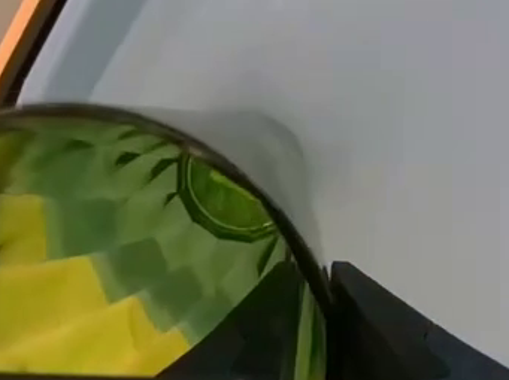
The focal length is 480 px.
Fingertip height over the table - 123 mm
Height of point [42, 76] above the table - 16 mm
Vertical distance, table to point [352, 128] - 0 mm
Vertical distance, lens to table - 224 mm
